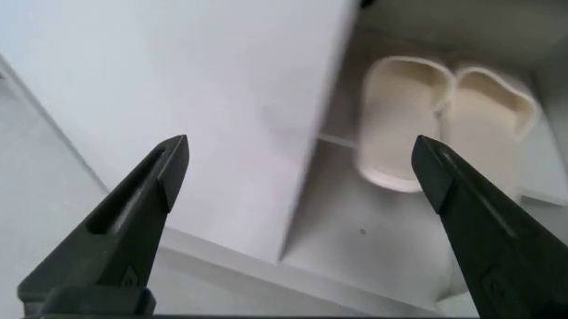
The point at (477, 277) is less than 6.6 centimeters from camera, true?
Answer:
No.
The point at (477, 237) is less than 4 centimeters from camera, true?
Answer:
No.
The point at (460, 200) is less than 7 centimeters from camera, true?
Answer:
No.
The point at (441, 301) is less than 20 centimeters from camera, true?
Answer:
No.
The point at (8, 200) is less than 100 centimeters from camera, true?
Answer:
Yes.
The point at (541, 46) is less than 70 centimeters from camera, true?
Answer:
Yes.
